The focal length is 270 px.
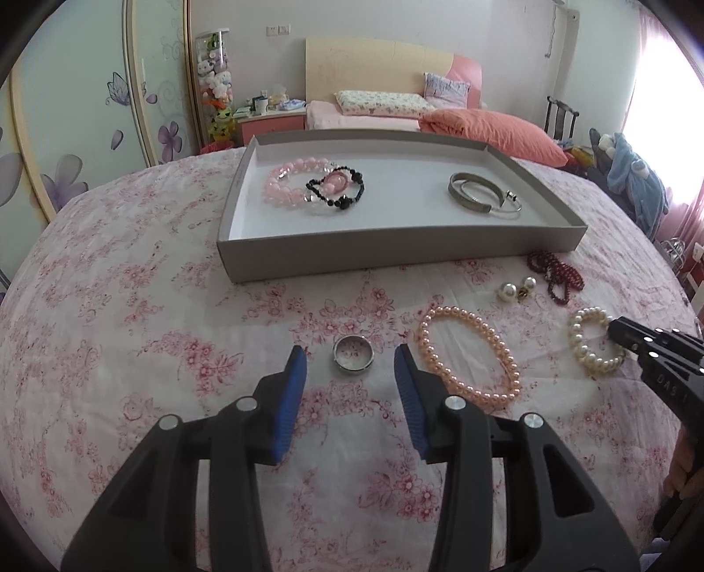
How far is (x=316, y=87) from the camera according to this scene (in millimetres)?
1600

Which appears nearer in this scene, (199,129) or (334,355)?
(334,355)

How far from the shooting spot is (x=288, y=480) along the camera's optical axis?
0.09 metres

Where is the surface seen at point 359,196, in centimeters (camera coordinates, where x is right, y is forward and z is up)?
(0.7, 23.1, 8.1)

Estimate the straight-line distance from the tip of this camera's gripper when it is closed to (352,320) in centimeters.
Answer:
2.7

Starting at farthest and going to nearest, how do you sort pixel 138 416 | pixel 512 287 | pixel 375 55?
pixel 375 55, pixel 512 287, pixel 138 416

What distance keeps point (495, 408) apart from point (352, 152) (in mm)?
302

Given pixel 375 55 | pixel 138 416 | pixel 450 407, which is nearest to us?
pixel 450 407

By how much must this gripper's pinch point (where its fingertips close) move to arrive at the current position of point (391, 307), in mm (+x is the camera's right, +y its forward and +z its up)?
(24, 29, 23)

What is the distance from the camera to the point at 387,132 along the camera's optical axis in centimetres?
29.7

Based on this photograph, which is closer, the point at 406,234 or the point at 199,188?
the point at 406,234

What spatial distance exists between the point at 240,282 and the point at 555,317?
0.738 ft

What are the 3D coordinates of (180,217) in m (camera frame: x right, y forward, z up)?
(-0.163, 0.214, 0.067)

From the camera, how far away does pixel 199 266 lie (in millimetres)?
173

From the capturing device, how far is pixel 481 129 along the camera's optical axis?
940 mm

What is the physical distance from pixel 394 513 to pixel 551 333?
15.2 centimetres

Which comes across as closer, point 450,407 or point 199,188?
point 450,407

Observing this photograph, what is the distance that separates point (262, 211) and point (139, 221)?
14.4 centimetres

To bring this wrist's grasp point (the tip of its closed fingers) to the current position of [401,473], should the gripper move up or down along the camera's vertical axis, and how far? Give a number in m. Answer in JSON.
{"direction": "down", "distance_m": 0.048}

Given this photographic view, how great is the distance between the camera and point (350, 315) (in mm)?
154

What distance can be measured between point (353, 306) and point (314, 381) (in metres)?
0.05

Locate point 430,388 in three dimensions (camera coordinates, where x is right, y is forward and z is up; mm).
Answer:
(27, 86, -35)

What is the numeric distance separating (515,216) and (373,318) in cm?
20.5

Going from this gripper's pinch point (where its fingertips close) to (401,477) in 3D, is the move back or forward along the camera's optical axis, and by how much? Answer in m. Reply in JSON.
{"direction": "back", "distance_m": 0.034}

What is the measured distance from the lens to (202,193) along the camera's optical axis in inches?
9.53

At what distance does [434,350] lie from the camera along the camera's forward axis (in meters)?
0.14

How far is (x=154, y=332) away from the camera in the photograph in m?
0.14
